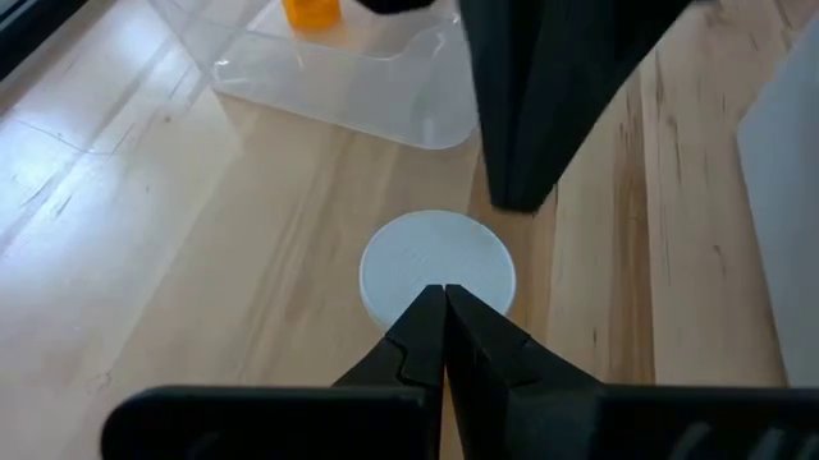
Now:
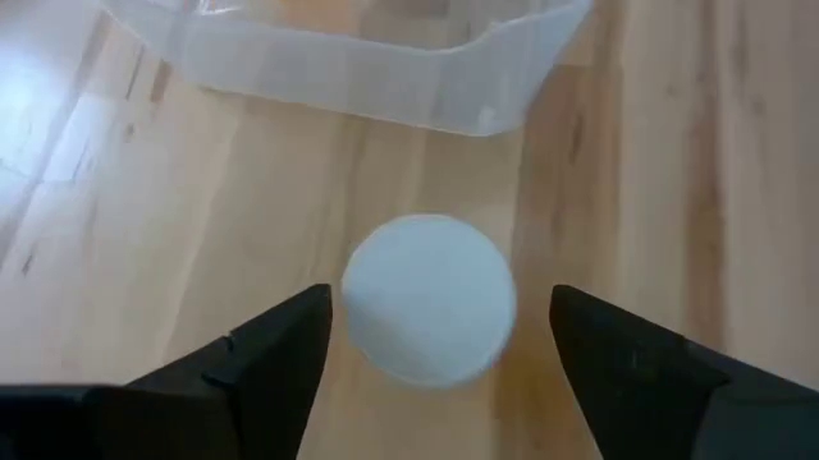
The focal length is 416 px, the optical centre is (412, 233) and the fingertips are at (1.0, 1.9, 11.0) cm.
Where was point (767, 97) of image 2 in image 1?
[679, 117]
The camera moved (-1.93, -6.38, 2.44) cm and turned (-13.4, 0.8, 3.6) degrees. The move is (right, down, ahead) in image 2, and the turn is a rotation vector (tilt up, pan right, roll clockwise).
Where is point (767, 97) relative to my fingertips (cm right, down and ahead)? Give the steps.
Same point in image 1: (679, 117)
Lens distortion: small
With the camera's turn undone = (679, 117) rotated by (13.4, -0.8, -3.6) degrees = (687, -15)
Parallax in y = -15 - 97 = -112 px
Pixels from centre = -15 - 233 = -248 px
Depth = (focal length * move down - pixels from centre * move ahead) / parallax = (416 * (-6.38) - (-248) * 2.44) / (-112) = (-2654.08 - (-605.12)) / (-112) = -2048.96 / (-112) = 18.3 cm
Right of the camera: about 15.9 cm
Down from the camera: about -6.0 cm
Offset = (right, down, depth) - fingertips = (15.9, -6.0, 18.3) - (1.0, 1.9, 11.0) = (14.9, -7.9, 7.3) cm
If I closed now, would that point be between the fingertips? no
